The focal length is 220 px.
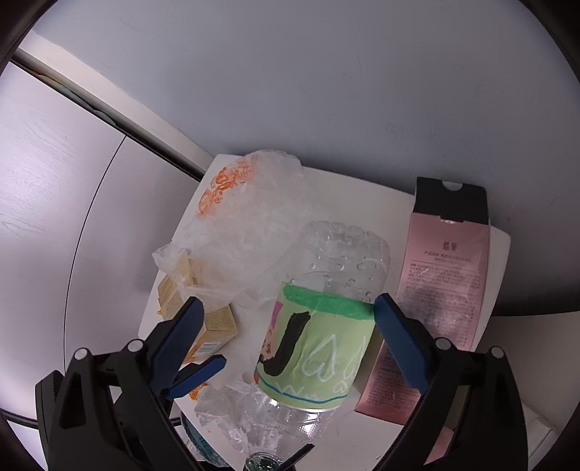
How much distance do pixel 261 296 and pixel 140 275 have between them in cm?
34.9

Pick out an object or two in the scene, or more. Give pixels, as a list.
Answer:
- pink carton (435, 296)
- beige box (203, 319)
- grey wall (326, 90)

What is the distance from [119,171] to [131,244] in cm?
14.2

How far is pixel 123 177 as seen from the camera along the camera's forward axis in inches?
11.77

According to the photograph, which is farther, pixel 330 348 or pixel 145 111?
pixel 145 111

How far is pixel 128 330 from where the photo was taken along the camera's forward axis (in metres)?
0.394

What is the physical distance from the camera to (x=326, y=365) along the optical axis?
0.100 m

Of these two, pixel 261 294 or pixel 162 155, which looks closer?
pixel 261 294

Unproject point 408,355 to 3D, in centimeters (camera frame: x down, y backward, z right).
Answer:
(4.6, -7.2, 4.8)

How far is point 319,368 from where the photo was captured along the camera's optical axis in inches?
3.93

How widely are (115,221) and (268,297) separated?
334 mm

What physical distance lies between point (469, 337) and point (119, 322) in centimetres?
58.3

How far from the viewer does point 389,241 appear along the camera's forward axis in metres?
0.155

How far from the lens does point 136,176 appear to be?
31.6 cm

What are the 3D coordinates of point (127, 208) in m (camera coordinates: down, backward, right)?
(-0.062, -0.326, -0.294)

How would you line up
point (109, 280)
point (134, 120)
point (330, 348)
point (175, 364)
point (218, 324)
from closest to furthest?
point (175, 364)
point (330, 348)
point (218, 324)
point (134, 120)
point (109, 280)

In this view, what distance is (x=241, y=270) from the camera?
20.1 cm

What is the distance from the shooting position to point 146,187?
33.8 cm
